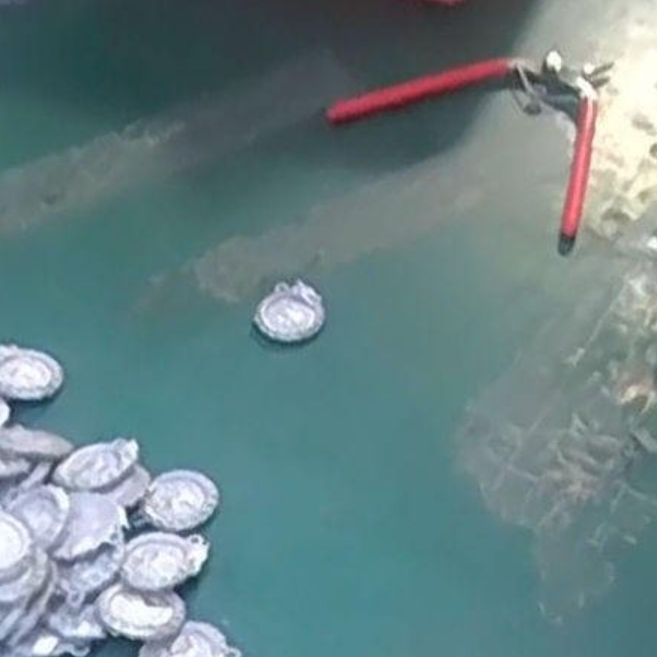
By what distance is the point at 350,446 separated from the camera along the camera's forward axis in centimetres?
44.2

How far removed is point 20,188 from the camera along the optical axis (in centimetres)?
54.6

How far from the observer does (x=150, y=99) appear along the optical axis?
610 millimetres

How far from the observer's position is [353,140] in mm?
577

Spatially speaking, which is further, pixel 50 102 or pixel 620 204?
pixel 50 102

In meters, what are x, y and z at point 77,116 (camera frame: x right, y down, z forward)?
(-0.123, -0.104, 0.594)

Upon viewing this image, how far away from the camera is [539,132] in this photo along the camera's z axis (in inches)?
22.74

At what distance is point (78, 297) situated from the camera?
1.634 feet

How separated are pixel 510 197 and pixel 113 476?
0.762ft

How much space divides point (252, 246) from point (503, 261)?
11.2cm

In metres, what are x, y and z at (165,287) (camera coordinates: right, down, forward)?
(-0.069, -0.017, 0.504)

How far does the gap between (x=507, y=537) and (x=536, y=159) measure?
8.69 inches

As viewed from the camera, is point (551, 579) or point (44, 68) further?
point (44, 68)

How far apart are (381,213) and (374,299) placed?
0.195 ft

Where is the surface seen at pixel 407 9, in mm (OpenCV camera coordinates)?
(45, -176, 662)

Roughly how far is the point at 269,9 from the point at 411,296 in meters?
0.234

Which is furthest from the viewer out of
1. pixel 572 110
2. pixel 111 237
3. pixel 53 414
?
pixel 572 110

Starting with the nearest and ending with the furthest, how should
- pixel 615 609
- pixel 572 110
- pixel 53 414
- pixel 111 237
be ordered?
pixel 615 609, pixel 53 414, pixel 111 237, pixel 572 110

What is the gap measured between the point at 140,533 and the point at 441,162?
9.70 inches

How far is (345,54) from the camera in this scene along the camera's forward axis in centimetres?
62.8

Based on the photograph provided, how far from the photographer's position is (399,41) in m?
0.654

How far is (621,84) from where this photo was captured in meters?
0.596

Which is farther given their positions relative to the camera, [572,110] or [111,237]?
[572,110]
